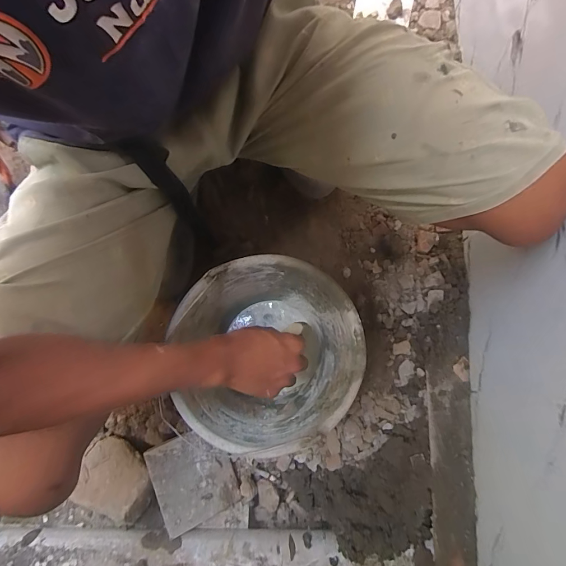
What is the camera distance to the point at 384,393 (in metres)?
0.57

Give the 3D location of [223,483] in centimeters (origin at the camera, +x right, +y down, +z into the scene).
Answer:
(-9.7, 33.0, 58.3)

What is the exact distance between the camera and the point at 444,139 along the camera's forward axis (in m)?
0.34

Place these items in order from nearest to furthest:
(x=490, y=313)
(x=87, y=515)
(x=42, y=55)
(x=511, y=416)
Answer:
(x=42, y=55) → (x=511, y=416) → (x=490, y=313) → (x=87, y=515)

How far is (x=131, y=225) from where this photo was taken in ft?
1.28

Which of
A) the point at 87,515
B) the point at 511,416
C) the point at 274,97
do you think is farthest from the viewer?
the point at 87,515

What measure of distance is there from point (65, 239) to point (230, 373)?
218mm

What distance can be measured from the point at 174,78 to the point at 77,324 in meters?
0.25

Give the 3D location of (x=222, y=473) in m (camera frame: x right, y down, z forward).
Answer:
(-0.101, 0.316, 0.586)

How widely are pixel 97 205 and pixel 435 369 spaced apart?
0.53 m

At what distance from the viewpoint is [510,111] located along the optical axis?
0.33 metres

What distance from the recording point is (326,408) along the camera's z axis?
0.47m

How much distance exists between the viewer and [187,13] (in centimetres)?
26.2

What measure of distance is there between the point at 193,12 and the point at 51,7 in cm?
12.7

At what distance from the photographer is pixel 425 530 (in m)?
0.55

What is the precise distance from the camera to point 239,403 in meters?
0.55

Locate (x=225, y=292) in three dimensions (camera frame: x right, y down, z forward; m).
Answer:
(-0.084, 0.014, 0.518)

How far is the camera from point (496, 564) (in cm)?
46.6

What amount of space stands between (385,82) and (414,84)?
2.8 cm

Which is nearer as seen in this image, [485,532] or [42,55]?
[42,55]

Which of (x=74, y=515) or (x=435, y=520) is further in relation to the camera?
(x=74, y=515)

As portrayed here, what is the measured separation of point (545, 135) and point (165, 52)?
342mm

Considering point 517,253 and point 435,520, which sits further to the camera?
point 435,520
